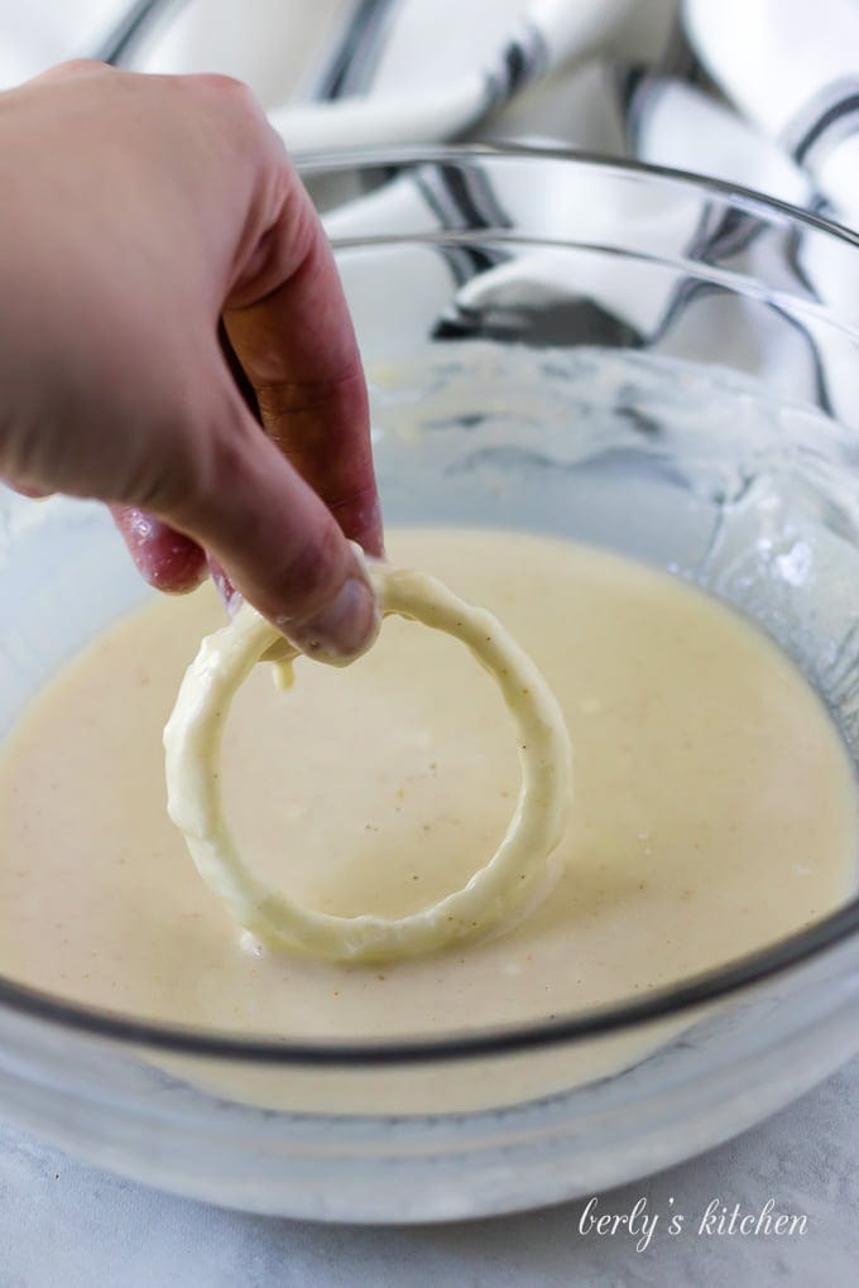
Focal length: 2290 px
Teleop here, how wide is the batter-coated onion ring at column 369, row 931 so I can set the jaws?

0.083 m.

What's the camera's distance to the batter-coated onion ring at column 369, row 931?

0.473 m.

